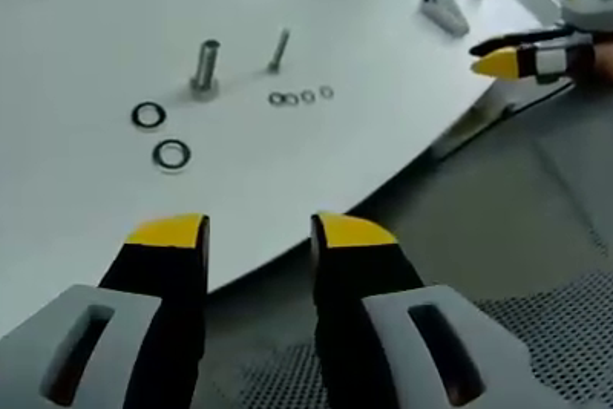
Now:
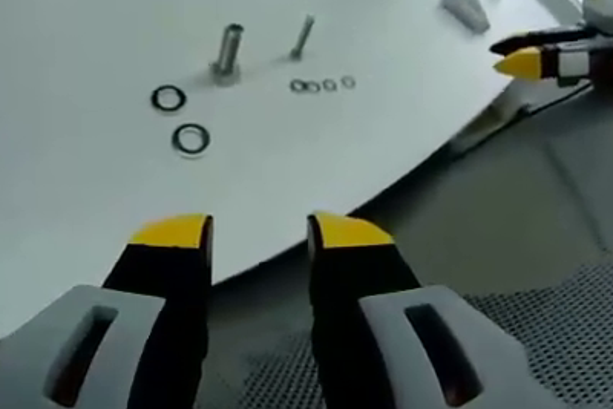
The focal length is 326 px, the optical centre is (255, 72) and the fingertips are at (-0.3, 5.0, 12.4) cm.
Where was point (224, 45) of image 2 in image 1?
[201, 60]
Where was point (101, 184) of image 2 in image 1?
[85, 201]
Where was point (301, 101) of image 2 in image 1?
[279, 114]
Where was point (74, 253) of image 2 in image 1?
[59, 269]
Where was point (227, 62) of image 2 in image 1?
[205, 77]
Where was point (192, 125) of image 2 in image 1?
[173, 141]
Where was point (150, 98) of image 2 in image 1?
[131, 115]
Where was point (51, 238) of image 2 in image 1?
[37, 255]
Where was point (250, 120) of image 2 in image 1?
[230, 134]
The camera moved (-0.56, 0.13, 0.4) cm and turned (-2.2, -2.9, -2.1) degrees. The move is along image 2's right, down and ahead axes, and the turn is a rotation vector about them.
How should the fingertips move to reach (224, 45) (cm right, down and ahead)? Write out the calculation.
Match in image 1: (201, 60)
Lens distortion: small
Without the rotation = (201, 60) rotated by (2.2, 2.9, 2.1) degrees = (218, 46)
Disparity in x = 218 - 224 = -6 px, too small to triangulate
Estimated depth ≈ 31.8 cm
Right of the camera = (x - centre x) · depth / focal length = (224 - 255) · 31.8 / 326 = -3.0 cm
Down from the camera = (y - centre y) · depth / focal length = (45 - 72) · 31.8 / 326 = -2.6 cm
Offset = (right, down, depth) - fingertips = (-3.0, -2.6, 31.8) - (-0.3, 5.0, 12.4) = (-2.7, -7.6, 19.4) cm
Would closing now pinch that exact spot? no
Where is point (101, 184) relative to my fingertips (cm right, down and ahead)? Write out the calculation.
Match in image 1: (85, 201)
Lens distortion: too large to triangulate
Estimated depth ≈ 23.6 cm
Right of the camera ≈ -12.7 cm
Down from the camera ≈ 9.3 cm
Offset = (right, down, depth) - fingertips = (-12.7, 9.3, 23.6) - (-0.3, 5.0, 12.4) = (-12.4, 4.3, 11.2) cm
Would closing now pinch that exact spot? no
